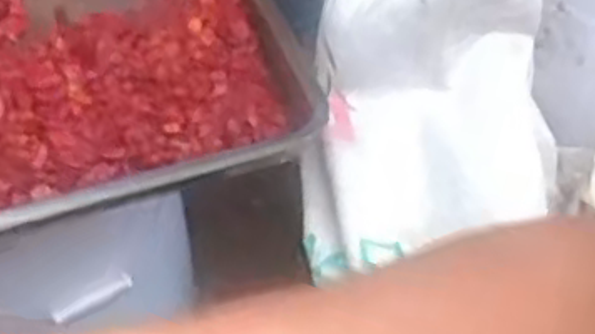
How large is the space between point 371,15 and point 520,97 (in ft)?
0.655

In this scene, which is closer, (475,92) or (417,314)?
(417,314)

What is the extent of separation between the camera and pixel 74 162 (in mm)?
715

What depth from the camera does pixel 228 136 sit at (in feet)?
2.480

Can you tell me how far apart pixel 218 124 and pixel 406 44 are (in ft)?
0.818

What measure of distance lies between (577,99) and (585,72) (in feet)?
0.113

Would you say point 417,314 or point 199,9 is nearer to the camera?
point 417,314

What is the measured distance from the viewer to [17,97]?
72.7cm

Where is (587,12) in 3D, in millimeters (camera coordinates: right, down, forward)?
(318, -169, 1094)

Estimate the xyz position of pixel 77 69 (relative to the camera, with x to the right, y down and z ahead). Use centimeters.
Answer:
(-16.5, -7.4, 75.6)

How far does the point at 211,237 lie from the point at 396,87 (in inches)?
10.29

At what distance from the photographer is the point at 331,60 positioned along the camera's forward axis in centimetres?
94.2

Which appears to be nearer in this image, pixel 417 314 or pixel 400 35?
pixel 417 314

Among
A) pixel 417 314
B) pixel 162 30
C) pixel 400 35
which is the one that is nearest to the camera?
pixel 417 314

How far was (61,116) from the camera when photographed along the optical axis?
2.396 ft

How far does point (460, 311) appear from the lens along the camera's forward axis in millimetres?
398

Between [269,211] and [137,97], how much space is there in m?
0.381

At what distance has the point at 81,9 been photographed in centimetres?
89.0

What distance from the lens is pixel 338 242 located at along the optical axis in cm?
91.6

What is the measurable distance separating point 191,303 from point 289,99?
0.344 meters

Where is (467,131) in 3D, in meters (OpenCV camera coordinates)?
(0.173, -0.037, 1.027)

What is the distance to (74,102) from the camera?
73.7cm

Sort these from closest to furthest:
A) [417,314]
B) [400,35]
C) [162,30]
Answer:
[417,314] → [162,30] → [400,35]
